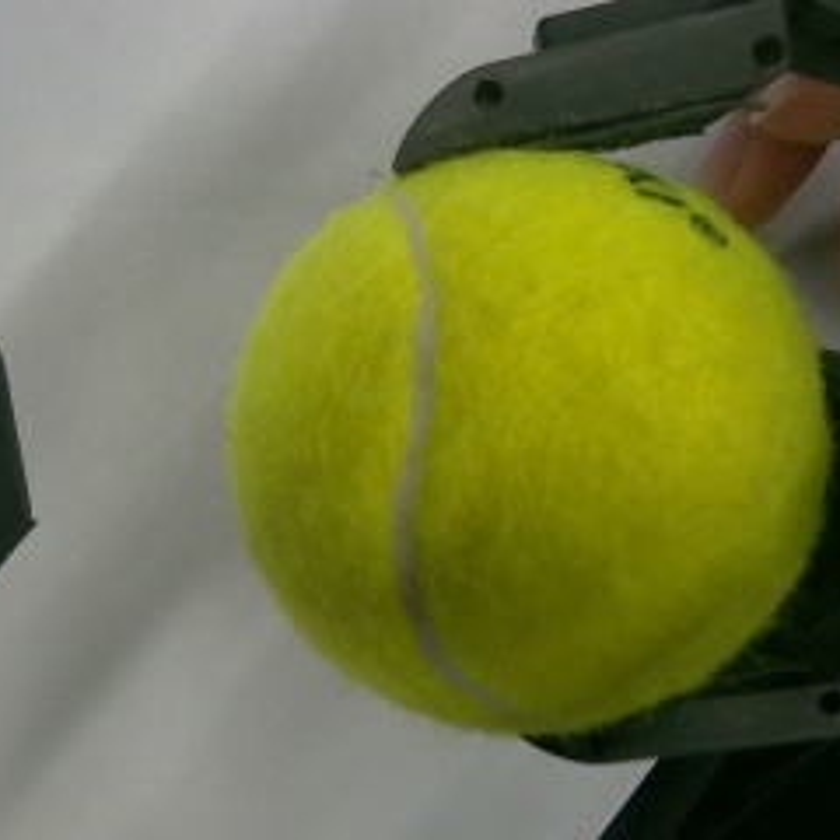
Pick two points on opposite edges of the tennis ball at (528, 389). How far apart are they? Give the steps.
Actual size: about 5.8 cm
Endpoints: (528, 152), (528, 733)
Size in the image = 733 - 152 = 581 px
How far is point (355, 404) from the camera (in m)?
0.070
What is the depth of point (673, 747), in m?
0.099
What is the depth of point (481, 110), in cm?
9.0
